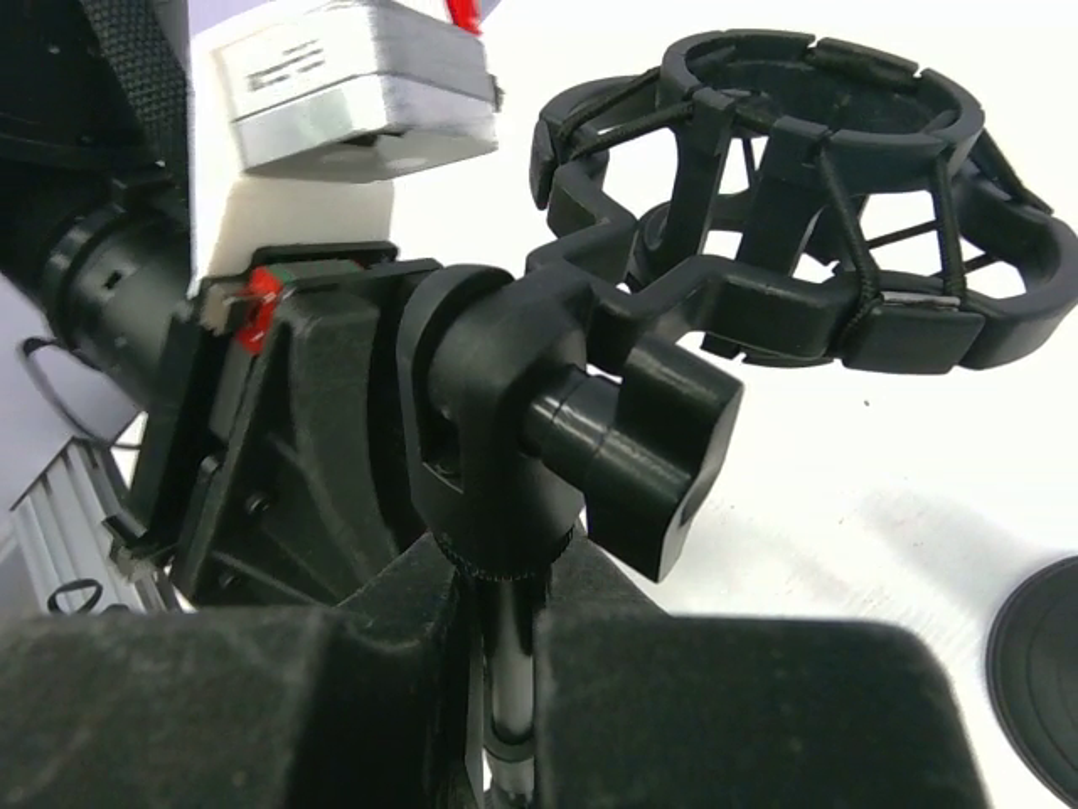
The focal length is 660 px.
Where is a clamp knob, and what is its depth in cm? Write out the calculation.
Pixel: (647, 457)
Edges: (588, 507), (679, 347)
Span in pixels = √((679 − 588)² + (507 − 347)²) = 184 px
True span ≈ 2.0 cm
Depth = focal length × true span / span in pixels = 660 × 2.0 / 184 = 7.2 cm
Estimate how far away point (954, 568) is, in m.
0.295
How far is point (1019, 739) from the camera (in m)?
0.260
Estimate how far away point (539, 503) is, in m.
0.082
